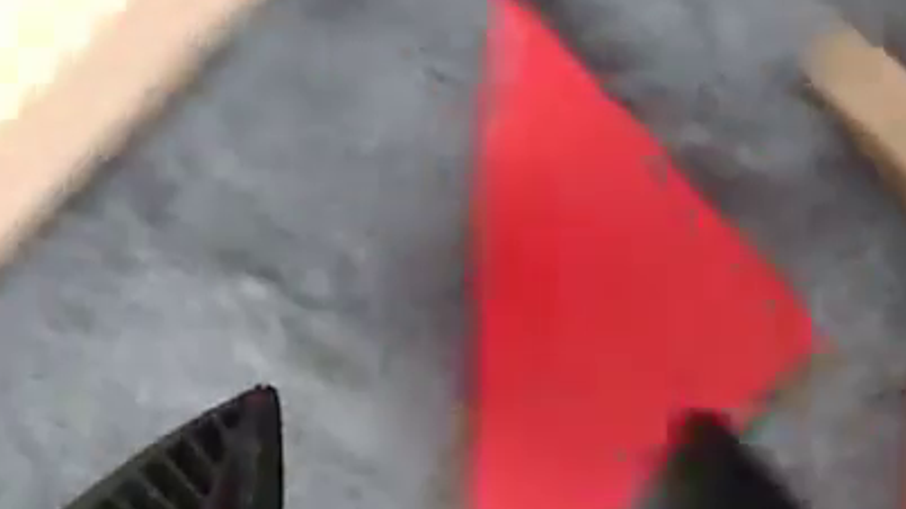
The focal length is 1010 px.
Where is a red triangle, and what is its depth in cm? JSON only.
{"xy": [629, 314], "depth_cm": 14.4}
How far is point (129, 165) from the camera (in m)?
0.139
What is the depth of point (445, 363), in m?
0.150
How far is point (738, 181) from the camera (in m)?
0.141
